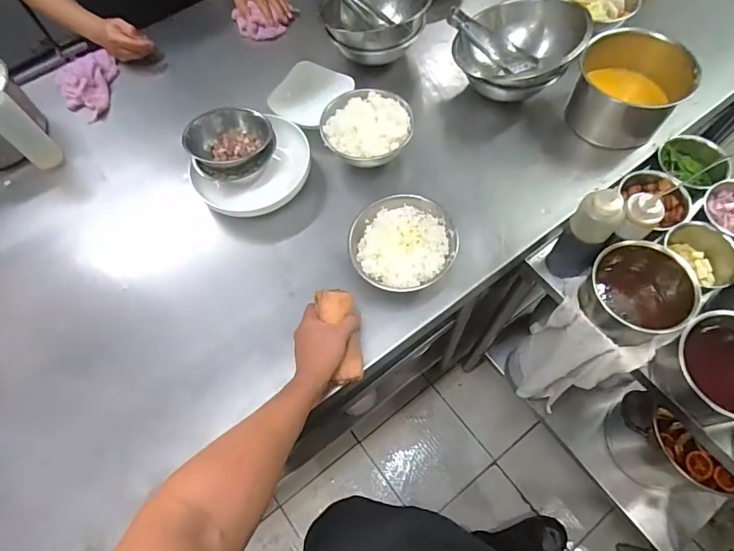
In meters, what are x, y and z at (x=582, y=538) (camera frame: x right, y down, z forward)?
(0.637, 0.776, 1.315)

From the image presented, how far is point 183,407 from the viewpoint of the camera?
0.690 meters

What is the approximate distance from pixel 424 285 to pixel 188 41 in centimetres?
84.4

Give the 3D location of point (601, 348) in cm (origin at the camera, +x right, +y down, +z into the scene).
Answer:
(39.7, 12.4, 75.4)

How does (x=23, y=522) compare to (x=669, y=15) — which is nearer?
(x=23, y=522)

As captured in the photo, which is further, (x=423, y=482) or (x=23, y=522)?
(x=423, y=482)

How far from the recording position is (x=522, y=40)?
0.884m

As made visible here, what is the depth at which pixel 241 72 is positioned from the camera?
1031mm

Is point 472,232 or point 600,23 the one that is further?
point 600,23

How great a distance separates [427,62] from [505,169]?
0.297 m

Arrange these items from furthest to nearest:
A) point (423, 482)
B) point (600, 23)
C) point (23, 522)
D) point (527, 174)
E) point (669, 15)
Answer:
point (423, 482)
point (669, 15)
point (600, 23)
point (527, 174)
point (23, 522)

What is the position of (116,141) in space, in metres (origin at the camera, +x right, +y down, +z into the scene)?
(-0.532, -0.285, 0.946)

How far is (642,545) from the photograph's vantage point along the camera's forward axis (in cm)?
128.3

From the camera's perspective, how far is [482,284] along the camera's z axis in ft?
2.461

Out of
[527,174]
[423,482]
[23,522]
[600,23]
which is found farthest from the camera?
[423,482]

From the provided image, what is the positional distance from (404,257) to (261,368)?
0.290 m

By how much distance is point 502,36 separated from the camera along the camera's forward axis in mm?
894

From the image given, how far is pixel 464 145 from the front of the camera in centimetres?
88.0

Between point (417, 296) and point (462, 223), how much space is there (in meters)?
0.167

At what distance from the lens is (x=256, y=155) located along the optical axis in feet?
2.708

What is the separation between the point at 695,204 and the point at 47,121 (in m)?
1.310

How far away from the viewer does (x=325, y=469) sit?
1.436 m

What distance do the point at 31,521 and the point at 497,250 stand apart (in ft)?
2.684
